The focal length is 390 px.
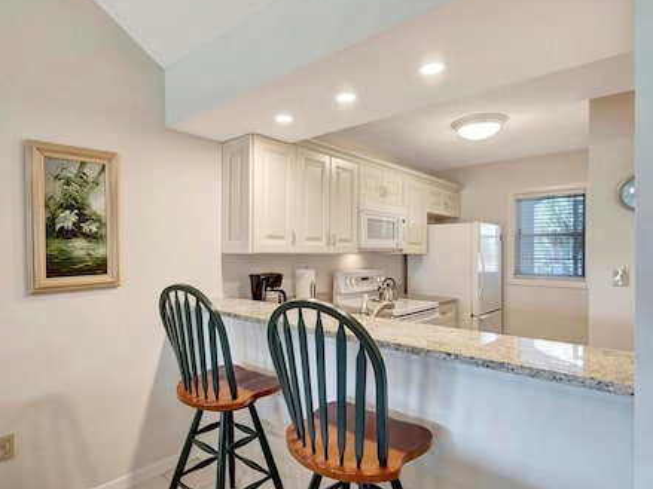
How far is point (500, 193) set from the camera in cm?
473

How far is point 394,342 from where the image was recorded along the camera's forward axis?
4.67 ft

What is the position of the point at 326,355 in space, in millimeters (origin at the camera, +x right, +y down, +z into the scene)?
(-11, 503, 1759)

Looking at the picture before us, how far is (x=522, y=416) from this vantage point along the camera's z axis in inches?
51.0

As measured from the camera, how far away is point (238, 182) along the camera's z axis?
2590 millimetres

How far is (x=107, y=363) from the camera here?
81.6 inches

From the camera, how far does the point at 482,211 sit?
4.87 metres

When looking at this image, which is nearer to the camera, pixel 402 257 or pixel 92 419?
pixel 92 419

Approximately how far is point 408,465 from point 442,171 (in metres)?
4.22

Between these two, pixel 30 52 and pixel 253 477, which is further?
pixel 253 477

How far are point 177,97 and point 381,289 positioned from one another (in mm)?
2562

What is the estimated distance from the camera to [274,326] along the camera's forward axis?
1276 millimetres

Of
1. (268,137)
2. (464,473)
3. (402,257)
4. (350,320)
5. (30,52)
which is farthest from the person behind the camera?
(402,257)

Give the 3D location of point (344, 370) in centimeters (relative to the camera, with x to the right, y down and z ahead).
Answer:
(5, 37, 116)

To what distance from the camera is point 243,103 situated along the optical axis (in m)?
2.00

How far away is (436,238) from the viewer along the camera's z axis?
447cm

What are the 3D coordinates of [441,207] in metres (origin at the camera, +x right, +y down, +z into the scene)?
(1.28, -0.43, 4.67)

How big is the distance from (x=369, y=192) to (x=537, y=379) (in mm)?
2573

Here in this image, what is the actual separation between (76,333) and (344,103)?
1.88 metres

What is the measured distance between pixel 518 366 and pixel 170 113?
220 centimetres

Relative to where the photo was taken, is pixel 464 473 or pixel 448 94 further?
pixel 448 94

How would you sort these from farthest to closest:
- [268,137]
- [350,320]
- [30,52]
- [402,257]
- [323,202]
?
[402,257]
[323,202]
[268,137]
[30,52]
[350,320]

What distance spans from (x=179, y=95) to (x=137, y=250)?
3.11 feet
